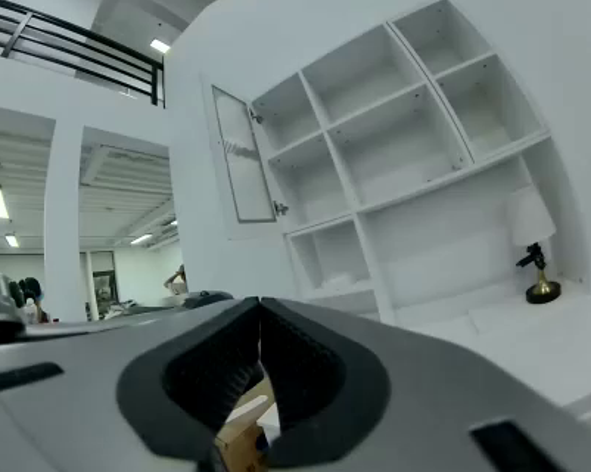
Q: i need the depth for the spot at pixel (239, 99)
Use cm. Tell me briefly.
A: It's 85.6 cm away.
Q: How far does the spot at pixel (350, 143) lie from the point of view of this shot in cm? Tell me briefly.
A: That's 97.1 cm.
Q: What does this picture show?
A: It shows a gripper's view of a white shelving unit and a small lamp, with a bright open interior off to the left.
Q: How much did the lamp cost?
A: The photo can't tell.
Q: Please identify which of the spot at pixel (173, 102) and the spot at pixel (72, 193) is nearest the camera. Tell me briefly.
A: The spot at pixel (72, 193) is closer to the camera.
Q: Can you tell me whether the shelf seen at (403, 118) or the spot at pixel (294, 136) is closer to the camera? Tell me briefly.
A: Should be the shelf seen at (403, 118).
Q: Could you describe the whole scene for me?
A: The view looks up from behind a dark gripper towards a tall white wall unit with open compartments and one framed door standing open. A small lamp with a white shade and a brass-coloured base stands on the white surface at the right. On the left, openings in a white wall lead to a larger lit room, with a black railing above.
